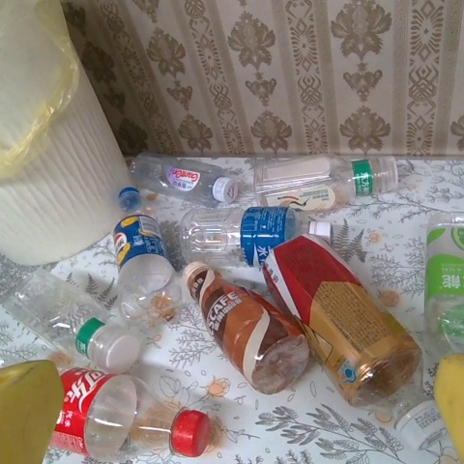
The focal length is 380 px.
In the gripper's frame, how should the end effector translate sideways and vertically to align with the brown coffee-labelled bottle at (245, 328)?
right by 0.1 cm, down by 12.0 cm
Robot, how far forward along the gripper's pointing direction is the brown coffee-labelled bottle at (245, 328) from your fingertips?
16.5 cm
